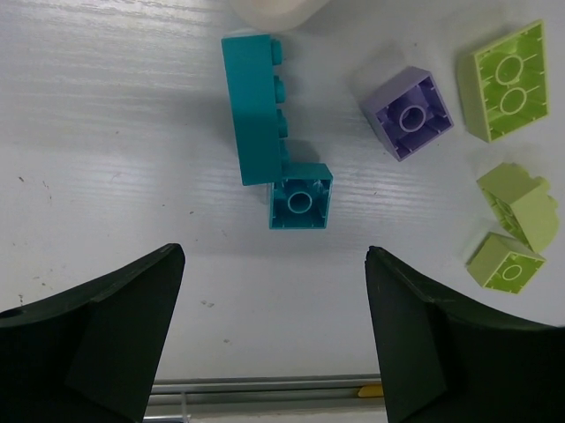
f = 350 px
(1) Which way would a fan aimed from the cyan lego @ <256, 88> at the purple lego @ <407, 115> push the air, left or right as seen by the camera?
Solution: Right
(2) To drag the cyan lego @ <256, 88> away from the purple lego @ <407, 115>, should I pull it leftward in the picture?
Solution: Yes
